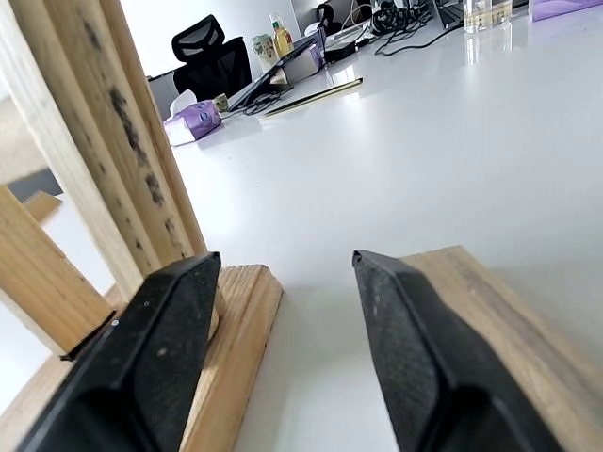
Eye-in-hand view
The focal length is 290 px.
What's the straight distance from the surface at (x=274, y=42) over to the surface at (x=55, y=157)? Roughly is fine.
49 in
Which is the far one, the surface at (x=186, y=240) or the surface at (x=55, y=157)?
the surface at (x=186, y=240)
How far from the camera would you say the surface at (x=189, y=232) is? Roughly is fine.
5 in
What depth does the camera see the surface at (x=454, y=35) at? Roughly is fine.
22 in
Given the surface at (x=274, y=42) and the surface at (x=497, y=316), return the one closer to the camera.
the surface at (x=497, y=316)
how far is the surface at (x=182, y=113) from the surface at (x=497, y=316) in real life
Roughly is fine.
30 in
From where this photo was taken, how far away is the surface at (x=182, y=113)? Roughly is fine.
28 in
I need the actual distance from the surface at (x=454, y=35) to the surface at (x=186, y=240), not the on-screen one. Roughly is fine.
27 in
